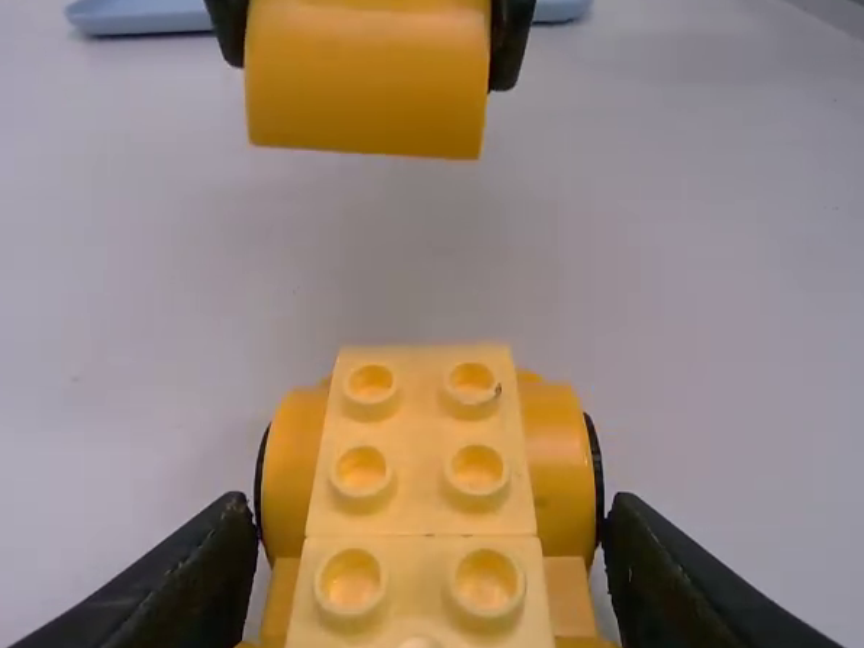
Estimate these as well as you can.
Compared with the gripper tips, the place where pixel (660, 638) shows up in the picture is lower.
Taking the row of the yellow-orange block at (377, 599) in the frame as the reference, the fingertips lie above it.
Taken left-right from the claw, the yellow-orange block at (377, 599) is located 0.5cm left.
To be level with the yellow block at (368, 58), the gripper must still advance 0.6cm.
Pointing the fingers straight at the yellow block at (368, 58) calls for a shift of 0.7cm left and 7.1cm up.
